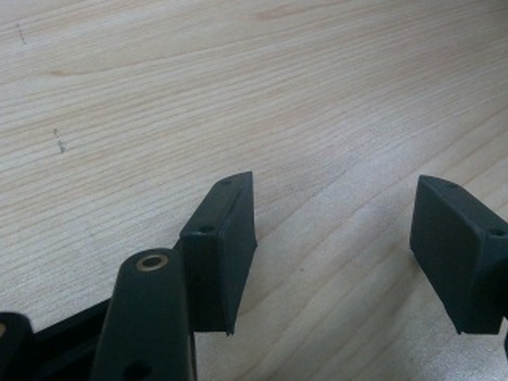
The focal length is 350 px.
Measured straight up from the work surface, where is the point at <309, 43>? It's 0 millimetres up.
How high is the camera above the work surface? The camera is at 105 millimetres.
